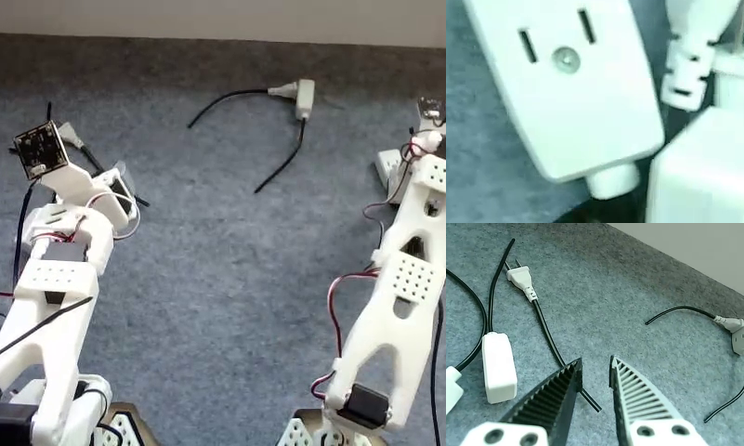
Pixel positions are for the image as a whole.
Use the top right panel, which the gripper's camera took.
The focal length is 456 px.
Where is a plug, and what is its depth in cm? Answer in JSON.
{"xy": [719, 177], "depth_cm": 8.0}
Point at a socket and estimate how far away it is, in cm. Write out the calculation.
Location: (561, 51)
Edges: (498, 88), (640, 37)
Apparent size = sqrt((640 - 498)^2 + (88 - 37)^2) = 151 px
Real size ≈ 2.9 cm
Distance = focal length * real size / apparent size = 456 * 2.9 / 151 = 8.8 cm
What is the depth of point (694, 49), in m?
0.09
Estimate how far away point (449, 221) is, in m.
0.12
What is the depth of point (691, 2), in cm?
8.8
